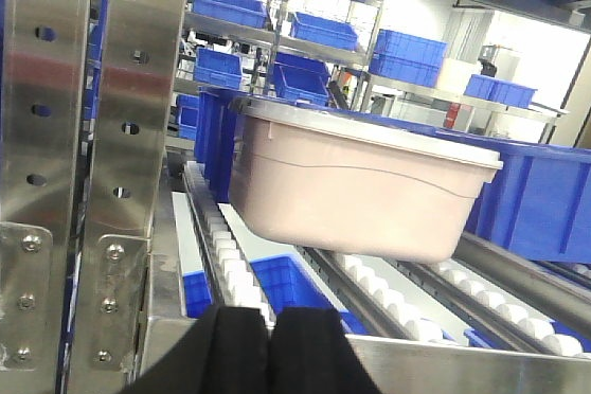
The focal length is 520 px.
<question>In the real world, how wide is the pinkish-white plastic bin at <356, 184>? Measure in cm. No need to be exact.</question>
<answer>15cm</answer>
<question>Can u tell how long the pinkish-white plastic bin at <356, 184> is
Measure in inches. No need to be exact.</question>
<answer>11in</answer>
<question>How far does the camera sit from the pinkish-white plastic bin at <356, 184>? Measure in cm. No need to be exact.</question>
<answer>59cm</answer>
